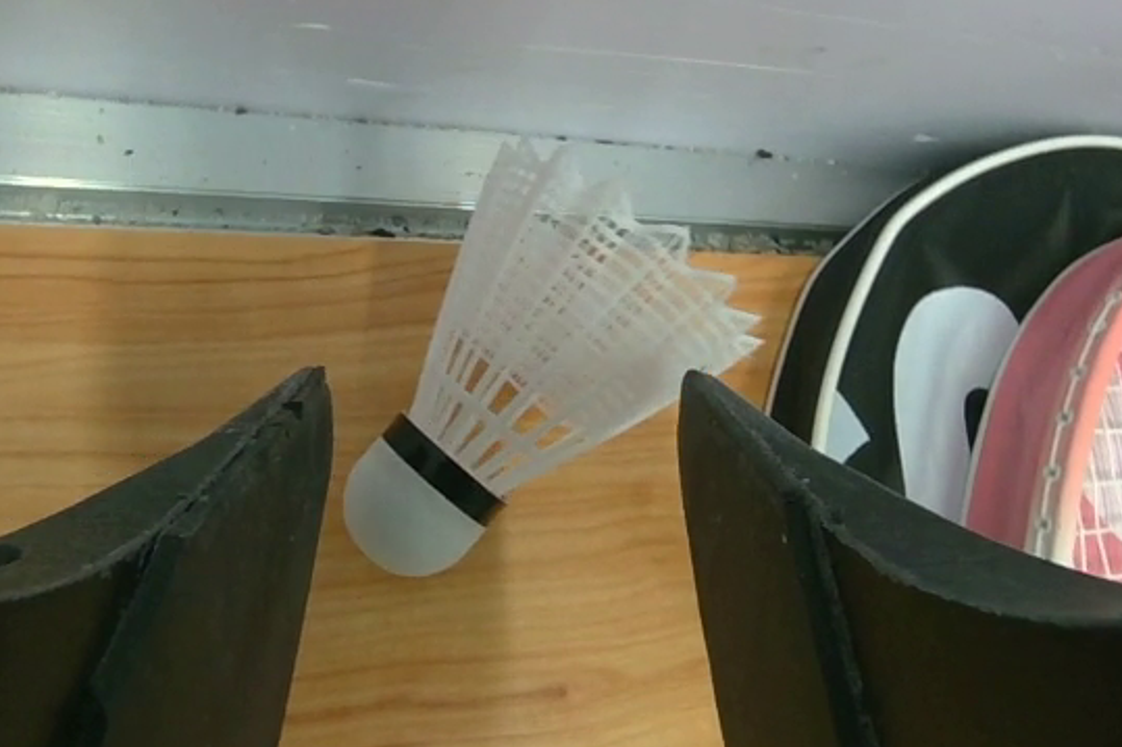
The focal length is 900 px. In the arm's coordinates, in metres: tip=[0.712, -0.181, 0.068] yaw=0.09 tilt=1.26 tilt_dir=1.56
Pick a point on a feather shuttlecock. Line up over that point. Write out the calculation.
Feather shuttlecock: pixel (583, 317)
Where the gripper would land: (472, 409)
Error right in the image ≈ 0.014 m
Error up in the image ≈ 0.013 m
Image right, in the arm's axes = (cos(yaw), sin(yaw)) = (cos(0.09), sin(0.09)) = (0.996, 0.090)
Image up, in the arm's axes = (-sin(yaw), cos(yaw)) = (-0.090, 0.996)
Move = error right × image right + error up × image up = 0.014 × (0.996, 0.090) + 0.013 × (-0.090, 0.996) = (0.013, 0.014) m
New position = tip + move = (0.712, -0.181) + (0.013, 0.014) = (0.725, -0.167) m
Length of the move = √(0.013² + 0.014²) = 0.019 m
Lined up to begin with (within 0.02 m)? 0.019 < 0.02, so yes
